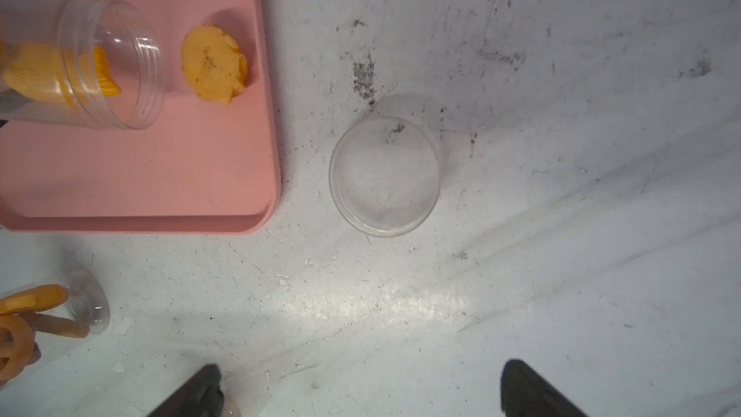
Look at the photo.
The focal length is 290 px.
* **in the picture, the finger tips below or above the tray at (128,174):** below
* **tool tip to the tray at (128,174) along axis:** 0.155 metres
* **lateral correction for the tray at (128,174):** left
